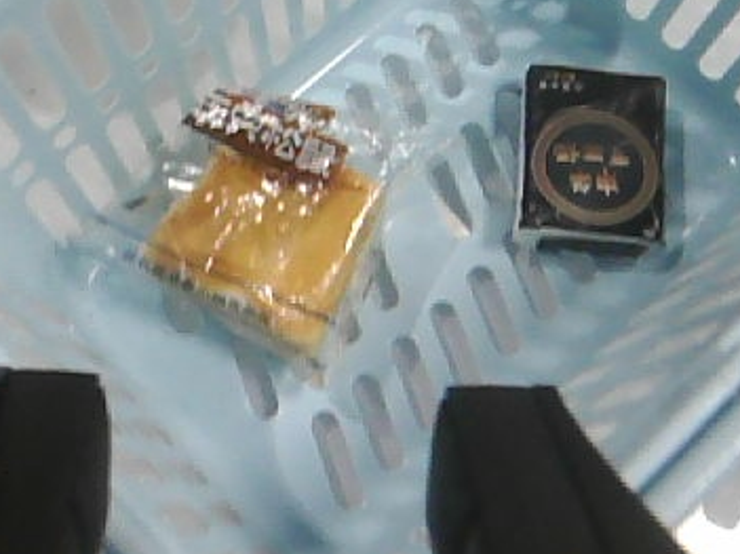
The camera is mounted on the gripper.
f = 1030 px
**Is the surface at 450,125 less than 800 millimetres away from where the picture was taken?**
Yes

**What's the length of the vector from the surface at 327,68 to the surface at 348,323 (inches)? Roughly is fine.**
5 inches

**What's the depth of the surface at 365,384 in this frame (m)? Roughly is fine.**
0.41 metres

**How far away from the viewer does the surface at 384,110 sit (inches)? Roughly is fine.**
18 inches

